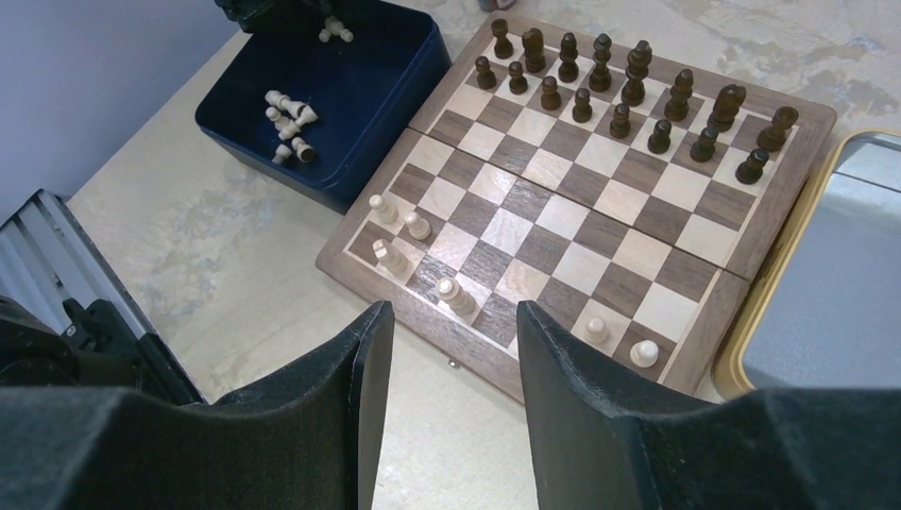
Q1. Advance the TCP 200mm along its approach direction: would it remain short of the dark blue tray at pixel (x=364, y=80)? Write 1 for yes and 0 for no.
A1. 1

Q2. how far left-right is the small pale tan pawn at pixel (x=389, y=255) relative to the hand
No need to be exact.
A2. 48mm left

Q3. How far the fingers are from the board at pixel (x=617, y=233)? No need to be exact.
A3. 211mm

